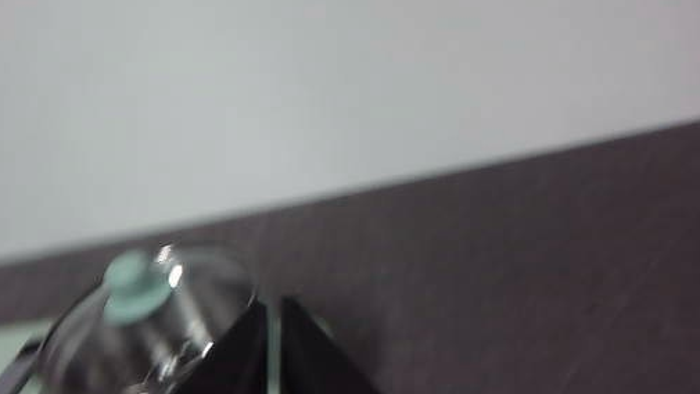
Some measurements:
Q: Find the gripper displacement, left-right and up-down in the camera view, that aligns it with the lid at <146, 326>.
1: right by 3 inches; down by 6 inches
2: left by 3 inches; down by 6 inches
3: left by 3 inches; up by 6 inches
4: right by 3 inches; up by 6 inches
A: 2: left by 3 inches; down by 6 inches
